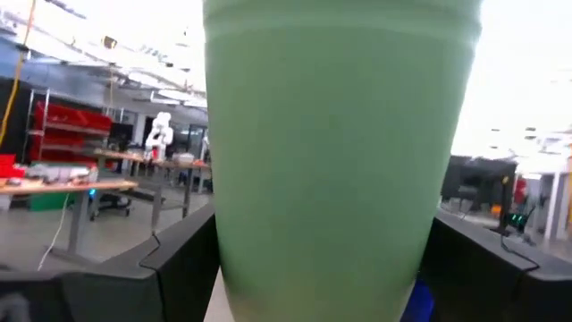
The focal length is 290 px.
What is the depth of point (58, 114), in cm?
434.1
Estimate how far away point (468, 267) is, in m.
0.072
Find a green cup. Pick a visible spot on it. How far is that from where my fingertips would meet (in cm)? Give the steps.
Where the fingertips would meet: at (315, 212), depth ≈ 10.9 cm
Green cup: at (338, 153), depth ≈ 5.9 cm
Ahead = object depth - fingertip depth = 5.9 - 10.9 = -5.0 cm
Right of the fingertips ≈ 0.0 cm
Down from the fingertips ≈ -2.0 cm
Straight-line distance = √(ahead² + right² + down²) = √((-5.0)² + 0.0² + (-2.0)²) = 5.4 cm
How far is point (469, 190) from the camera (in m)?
2.265
